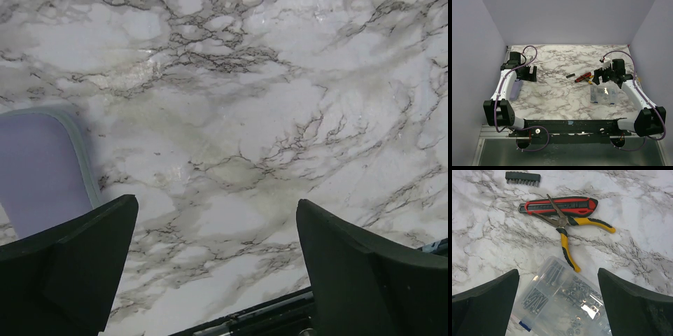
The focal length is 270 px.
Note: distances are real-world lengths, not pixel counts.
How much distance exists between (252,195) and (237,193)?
1.8cm

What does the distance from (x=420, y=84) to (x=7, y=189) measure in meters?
0.42

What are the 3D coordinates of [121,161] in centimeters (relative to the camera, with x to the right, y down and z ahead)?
(-10.4, -0.9, 27.2)

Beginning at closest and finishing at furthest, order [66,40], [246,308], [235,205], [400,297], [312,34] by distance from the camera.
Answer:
[400,297] < [66,40] < [312,34] < [235,205] < [246,308]

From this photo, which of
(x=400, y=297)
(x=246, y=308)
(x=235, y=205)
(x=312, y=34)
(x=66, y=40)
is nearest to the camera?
(x=400, y=297)

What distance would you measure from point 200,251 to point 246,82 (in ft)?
0.64

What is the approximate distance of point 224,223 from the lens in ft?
1.03

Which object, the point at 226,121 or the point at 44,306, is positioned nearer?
the point at 44,306

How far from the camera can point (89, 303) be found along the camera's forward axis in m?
0.10

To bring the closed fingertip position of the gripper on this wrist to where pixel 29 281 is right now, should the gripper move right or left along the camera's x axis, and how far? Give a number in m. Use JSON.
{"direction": "left", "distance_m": 0.043}

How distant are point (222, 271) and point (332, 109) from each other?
8.90 inches

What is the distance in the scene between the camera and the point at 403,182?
0.33 m

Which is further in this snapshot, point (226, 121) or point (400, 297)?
point (226, 121)

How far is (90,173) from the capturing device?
0.879 feet

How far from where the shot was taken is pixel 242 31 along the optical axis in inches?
9.75

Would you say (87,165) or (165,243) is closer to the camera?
(87,165)

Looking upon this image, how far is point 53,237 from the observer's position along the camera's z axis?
0.09 metres

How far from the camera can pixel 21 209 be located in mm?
250

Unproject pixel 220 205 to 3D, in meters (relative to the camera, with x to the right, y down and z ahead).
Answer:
(-0.006, 0.038, 0.305)

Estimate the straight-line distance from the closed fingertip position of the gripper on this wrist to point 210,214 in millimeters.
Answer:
162

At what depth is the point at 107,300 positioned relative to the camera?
0.11 meters

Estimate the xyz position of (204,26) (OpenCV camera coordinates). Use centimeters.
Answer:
(-1.9, -12.9, 24.2)

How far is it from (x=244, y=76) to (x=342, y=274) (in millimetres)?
214

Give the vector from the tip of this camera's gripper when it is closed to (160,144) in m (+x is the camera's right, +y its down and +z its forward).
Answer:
(-0.058, -0.045, 0.123)

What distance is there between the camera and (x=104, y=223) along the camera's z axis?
109mm

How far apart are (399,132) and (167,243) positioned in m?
0.29

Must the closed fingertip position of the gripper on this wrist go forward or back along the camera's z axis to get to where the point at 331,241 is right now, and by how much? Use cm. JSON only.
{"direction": "back", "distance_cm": 5.1}
